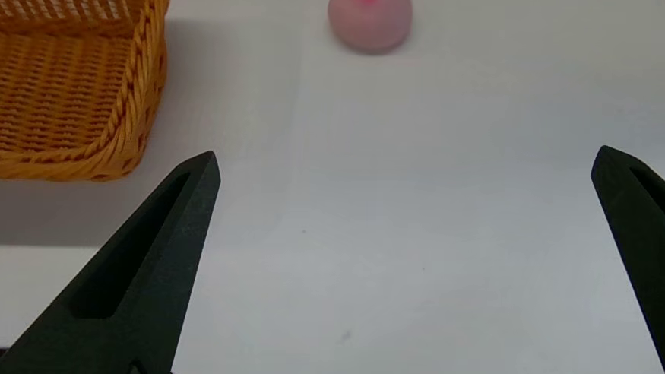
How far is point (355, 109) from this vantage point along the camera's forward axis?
0.402 meters

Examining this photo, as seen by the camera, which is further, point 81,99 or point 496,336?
point 81,99

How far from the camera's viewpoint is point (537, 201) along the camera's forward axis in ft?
1.176

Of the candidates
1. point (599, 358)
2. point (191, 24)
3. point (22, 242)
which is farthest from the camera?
point (191, 24)

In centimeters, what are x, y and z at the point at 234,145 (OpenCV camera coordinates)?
(-7.7, -3.3, 39.7)

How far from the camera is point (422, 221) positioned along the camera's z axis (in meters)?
0.359

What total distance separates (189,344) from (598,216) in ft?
0.999

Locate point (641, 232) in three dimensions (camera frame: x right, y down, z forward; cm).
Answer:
(6.4, 1.0, 9.8)

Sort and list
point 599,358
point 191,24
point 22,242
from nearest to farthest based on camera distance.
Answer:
point 599,358 → point 22,242 → point 191,24

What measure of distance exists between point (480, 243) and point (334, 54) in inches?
7.96

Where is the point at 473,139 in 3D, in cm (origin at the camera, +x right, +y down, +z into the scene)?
(11.2, -3.8, 38.2)

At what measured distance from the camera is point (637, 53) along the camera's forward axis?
403 millimetres

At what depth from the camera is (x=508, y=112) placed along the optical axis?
0.389m

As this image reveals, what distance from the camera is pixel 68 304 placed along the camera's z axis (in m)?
0.079

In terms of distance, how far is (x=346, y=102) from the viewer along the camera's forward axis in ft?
1.327

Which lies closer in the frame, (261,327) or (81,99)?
(261,327)

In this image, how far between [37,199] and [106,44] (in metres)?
0.149

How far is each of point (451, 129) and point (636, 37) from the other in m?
0.190

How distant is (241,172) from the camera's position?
0.387 meters

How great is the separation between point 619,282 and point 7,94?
50.6cm

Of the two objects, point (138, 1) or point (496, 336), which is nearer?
point (496, 336)

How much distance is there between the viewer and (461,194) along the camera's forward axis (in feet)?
1.199

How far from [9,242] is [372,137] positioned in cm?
28.5
